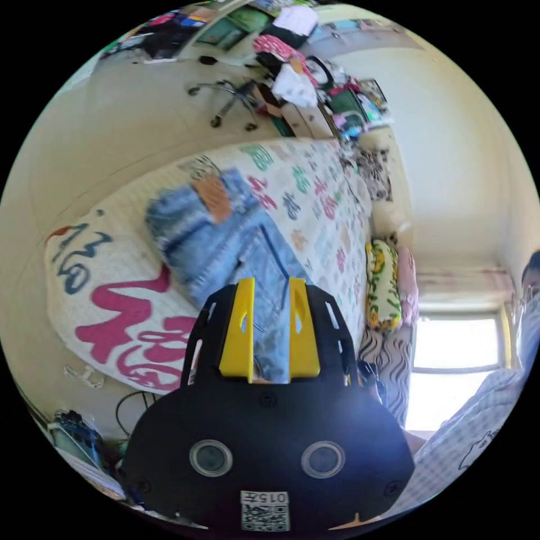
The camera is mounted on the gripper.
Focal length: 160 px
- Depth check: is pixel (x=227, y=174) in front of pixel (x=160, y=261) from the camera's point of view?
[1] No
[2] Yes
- [1]
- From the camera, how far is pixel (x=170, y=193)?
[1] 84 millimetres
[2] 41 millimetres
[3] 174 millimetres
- [3]
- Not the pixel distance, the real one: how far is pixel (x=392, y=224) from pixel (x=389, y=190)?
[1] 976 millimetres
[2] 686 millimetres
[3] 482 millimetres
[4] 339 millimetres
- [3]
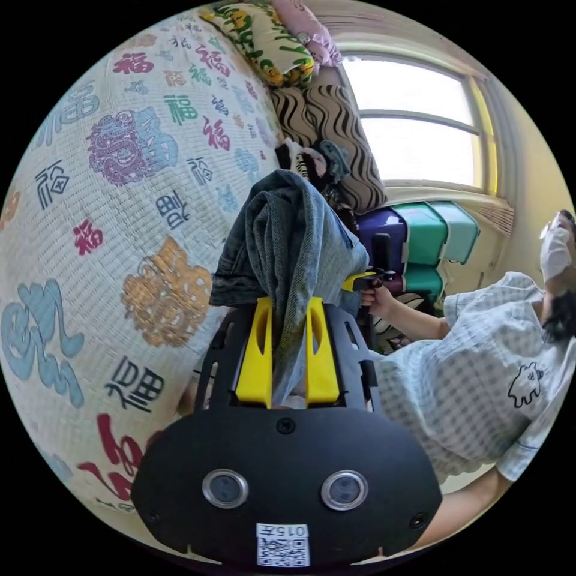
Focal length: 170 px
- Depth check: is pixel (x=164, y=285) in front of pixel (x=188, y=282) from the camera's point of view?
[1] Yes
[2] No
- [1]
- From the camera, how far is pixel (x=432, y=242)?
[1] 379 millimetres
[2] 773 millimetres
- [2]
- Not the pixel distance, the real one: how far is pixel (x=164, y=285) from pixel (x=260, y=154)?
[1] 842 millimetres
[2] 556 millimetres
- [2]
